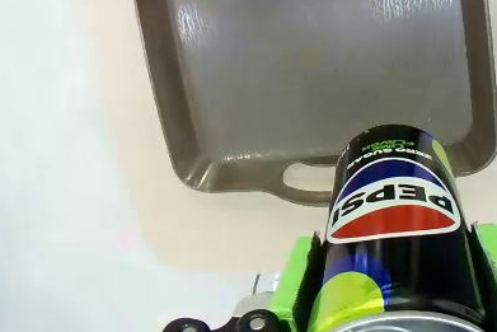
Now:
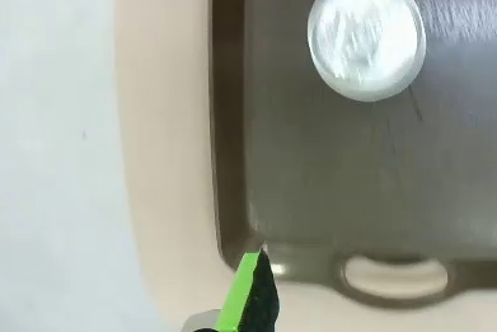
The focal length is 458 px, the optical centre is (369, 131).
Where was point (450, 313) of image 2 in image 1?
hidden
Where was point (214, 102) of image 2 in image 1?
[144, 39]
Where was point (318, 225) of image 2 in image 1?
[254, 136]
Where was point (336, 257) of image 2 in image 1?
[276, 164]
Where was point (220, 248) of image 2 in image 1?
[175, 167]
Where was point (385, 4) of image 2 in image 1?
out of view
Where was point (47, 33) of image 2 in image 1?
[37, 25]
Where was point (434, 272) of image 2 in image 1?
hidden
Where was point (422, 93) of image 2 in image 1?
out of view
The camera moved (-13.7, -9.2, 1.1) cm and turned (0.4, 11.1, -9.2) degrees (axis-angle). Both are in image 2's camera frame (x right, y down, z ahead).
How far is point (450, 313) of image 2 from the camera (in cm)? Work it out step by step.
In image 1: hidden, so can't triangulate
Estimated depth ~ 39.8 cm
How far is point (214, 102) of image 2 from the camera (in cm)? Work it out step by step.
In image 1: (144, 39)
Lens distortion: too large to triangulate
Estimated depth ~ 30.5 cm
